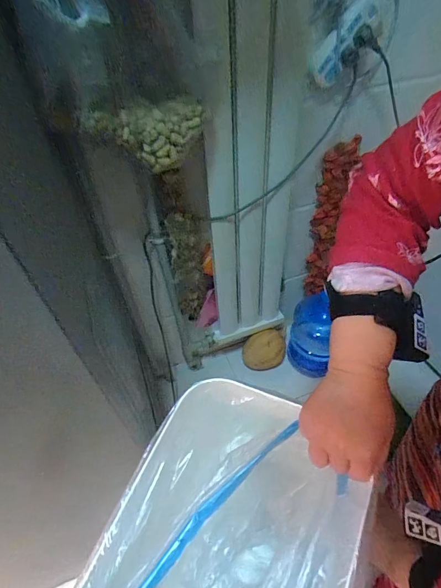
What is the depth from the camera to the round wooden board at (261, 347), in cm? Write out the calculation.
Edges: (242, 350), (285, 349)
True size parallel to the image plane ≈ 16.4 cm
Size in the image = √((285 - 242)² + (350 - 349)²) = 43 px
Focal length ≈ 350 px
Distance from the camera = focal length × true size / size in the image = 350 × 16.4 / 43 = 133.5 cm
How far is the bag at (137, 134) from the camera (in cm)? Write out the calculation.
Edges: (82, 125), (205, 113)
True size parallel to the image plane ≈ 21.0 cm
Size in the image = √((205 - 82)² + (125 - 113)²) = 124 px
Distance from the camera = focal length × true size / size in the image = 350 × 21.0 / 124 = 59.3 cm
